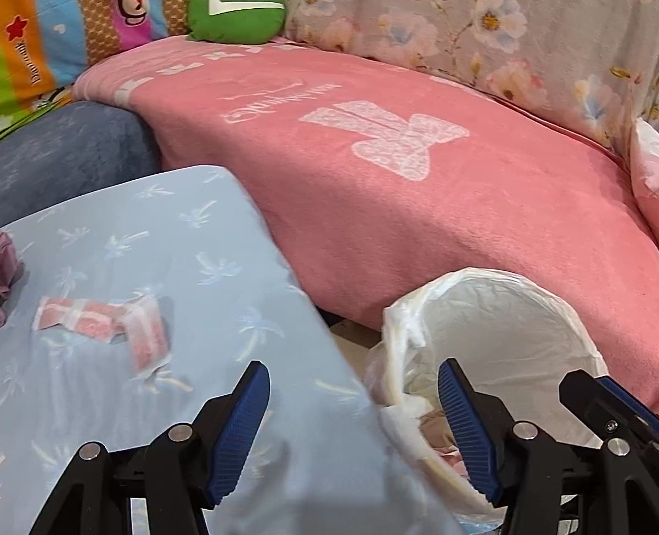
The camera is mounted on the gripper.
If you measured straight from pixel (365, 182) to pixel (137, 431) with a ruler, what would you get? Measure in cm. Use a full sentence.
In the real scene, pixel (365, 182) and pixel (137, 431) are separated by 34.5 cm, point to point.
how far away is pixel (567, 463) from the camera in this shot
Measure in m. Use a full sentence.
Measured from the camera, pixel (567, 463) is 0.058 m away.
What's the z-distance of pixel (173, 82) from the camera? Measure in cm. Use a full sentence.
Pixel (173, 82) sits 58.4 cm from the camera.
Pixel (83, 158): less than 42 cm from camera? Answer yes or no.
no
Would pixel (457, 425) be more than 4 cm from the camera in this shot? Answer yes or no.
yes
